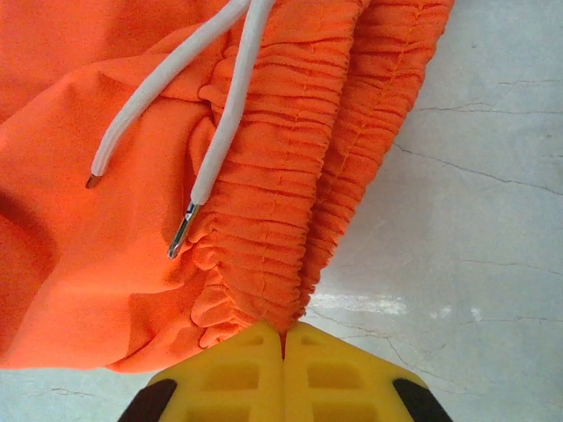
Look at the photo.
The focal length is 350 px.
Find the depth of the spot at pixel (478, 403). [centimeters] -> 15 centimeters
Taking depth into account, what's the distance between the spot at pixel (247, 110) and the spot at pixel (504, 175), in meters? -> 0.10 meters
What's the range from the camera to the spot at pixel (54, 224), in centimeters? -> 13 centimeters
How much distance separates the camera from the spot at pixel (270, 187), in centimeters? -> 9 centimeters
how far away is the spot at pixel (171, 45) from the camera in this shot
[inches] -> 5 inches
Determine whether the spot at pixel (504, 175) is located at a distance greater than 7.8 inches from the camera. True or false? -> false
